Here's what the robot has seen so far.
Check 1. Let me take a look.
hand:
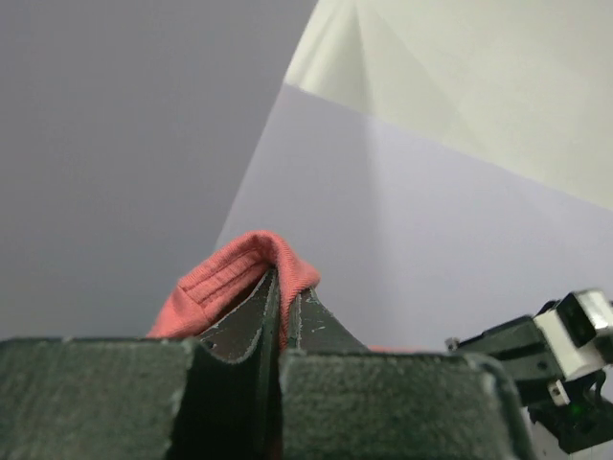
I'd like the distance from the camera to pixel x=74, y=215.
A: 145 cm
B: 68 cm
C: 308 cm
B
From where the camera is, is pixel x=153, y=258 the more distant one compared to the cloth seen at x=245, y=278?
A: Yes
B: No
A
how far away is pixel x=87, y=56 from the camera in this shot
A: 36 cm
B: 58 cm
B
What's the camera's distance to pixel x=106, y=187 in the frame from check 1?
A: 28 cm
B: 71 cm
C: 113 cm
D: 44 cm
B
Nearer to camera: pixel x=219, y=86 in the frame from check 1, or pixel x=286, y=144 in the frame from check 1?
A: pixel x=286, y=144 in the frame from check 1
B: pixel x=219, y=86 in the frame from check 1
B
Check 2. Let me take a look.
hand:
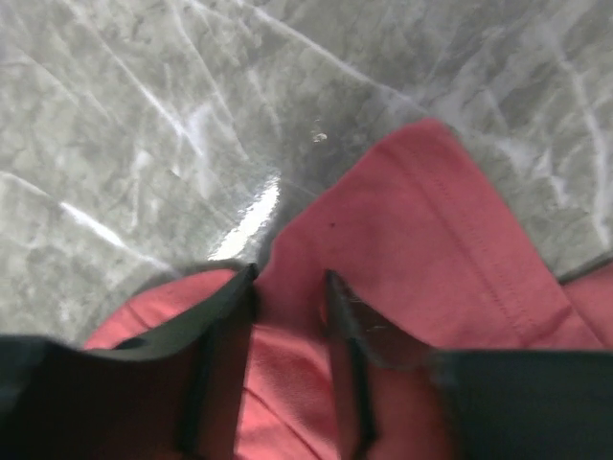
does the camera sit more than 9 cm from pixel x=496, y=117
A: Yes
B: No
A
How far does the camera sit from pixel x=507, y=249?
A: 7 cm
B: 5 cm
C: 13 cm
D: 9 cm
C
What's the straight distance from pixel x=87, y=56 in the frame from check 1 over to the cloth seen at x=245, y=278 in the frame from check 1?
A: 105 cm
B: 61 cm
B
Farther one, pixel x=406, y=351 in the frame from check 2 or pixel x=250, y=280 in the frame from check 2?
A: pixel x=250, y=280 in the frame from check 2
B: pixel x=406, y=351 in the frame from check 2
A
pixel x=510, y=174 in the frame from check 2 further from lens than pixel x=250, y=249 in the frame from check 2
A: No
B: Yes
A
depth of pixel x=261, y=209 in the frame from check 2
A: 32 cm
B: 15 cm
B
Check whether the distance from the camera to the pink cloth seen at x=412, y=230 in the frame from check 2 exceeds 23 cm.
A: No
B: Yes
A
